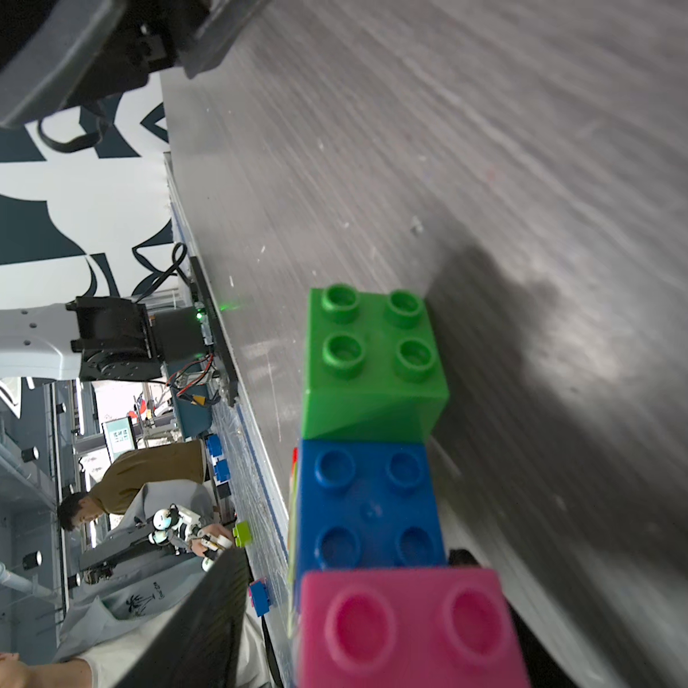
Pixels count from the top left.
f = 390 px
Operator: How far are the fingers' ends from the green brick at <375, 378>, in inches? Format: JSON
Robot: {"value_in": 1.8}
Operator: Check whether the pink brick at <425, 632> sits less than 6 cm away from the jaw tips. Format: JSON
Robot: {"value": true}
